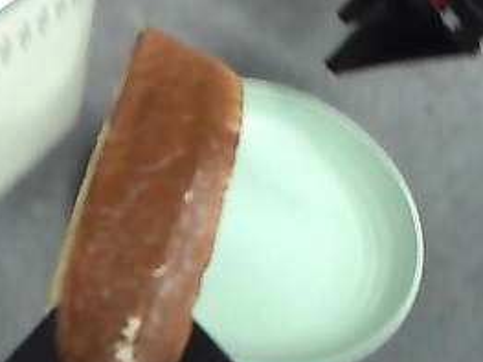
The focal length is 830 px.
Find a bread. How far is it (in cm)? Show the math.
Location: (146, 208)
Endpoints: (64, 244), (199, 279)
Span in pixels = √((199 - 64)² + (279 - 244)²) = 139 px
Real span ≈ 1.6 cm
Depth = focal length × real span / span in pixels = 830 × 1.6 / 139 = 9.6 cm
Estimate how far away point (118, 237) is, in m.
0.09
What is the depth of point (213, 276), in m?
0.49
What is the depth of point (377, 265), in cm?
50.7
